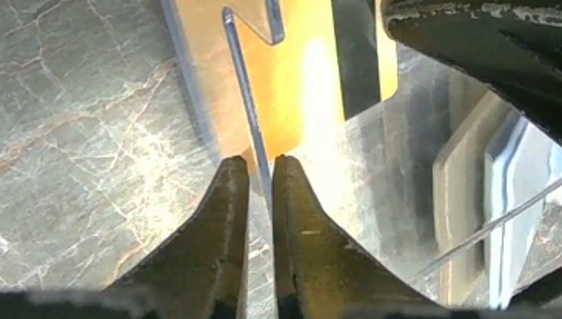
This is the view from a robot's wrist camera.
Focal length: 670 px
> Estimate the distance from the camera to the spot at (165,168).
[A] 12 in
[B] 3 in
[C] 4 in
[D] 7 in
D
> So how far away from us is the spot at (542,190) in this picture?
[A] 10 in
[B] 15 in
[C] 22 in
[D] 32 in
A
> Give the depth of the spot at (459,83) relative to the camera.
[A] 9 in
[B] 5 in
A
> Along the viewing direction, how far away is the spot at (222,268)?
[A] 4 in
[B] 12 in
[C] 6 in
A
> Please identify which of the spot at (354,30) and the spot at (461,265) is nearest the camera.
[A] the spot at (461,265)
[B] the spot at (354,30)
B
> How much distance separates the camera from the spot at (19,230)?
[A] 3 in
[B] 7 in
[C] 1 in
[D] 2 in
B
